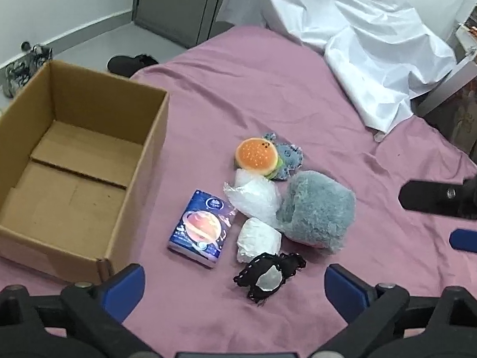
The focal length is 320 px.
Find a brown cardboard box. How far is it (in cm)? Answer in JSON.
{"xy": [52, 192], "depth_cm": 29.0}
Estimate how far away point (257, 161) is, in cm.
35.3
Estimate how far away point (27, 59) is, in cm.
90.4
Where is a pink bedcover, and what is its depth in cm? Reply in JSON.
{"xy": [247, 83], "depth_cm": 48.5}
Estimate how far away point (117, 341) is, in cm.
6.5
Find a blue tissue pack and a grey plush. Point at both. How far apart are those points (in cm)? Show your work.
Blue tissue pack: pixel (202, 228), depth ≈ 29.9 cm
Grey plush: pixel (315, 214), depth ≈ 28.0 cm
Difference in the image plane ≈ 10.5 cm
Depth difference = 29.9 - 28.0 = 1.9 cm
Straight-line distance = √(difference in the image plane² + depth difference²) = √(10.5² + 1.9²) = 10.7 cm
